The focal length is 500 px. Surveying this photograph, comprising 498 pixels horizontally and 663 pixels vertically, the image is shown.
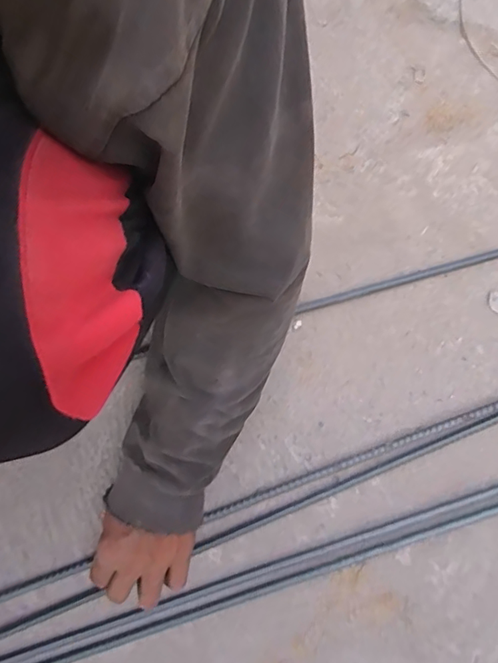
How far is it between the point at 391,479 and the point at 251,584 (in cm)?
17.6

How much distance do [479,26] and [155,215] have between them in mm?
578

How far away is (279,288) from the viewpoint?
288mm

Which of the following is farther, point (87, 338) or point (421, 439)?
point (421, 439)

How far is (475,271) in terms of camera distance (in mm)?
546

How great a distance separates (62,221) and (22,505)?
47.4 cm

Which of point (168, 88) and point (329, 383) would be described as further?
point (329, 383)

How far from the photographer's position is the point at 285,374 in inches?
21.40

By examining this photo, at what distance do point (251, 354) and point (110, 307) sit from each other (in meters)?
0.174

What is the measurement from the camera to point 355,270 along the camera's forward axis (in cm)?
55.2

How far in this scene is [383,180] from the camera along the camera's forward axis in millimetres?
566

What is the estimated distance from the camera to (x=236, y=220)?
240mm

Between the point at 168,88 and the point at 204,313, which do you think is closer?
the point at 168,88

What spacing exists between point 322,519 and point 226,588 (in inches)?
4.56

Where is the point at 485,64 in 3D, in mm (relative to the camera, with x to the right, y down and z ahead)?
(291, -329, 570)

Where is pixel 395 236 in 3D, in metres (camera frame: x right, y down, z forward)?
(0.168, -0.110, 0.554)

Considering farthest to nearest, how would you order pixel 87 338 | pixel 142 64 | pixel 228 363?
pixel 228 363 → pixel 87 338 → pixel 142 64

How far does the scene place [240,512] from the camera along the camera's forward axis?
53.8 centimetres

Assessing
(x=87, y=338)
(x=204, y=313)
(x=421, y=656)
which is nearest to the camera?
(x=87, y=338)

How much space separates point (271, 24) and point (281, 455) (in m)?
0.440

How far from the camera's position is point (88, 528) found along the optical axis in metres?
0.540

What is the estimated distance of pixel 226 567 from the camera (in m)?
0.527

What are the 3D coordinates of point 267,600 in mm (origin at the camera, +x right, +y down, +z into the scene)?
(19, 267, 526)
